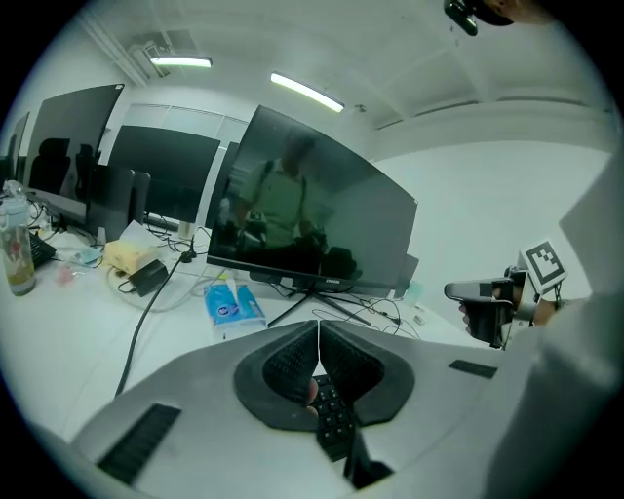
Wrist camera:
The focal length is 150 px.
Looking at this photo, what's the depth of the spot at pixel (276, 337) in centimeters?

7.6 centimeters

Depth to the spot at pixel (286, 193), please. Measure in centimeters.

29.4 centimeters

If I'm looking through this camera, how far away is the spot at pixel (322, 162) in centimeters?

31.4 centimeters

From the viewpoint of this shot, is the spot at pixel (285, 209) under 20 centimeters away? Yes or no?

no

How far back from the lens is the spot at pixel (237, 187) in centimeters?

25.3 centimeters

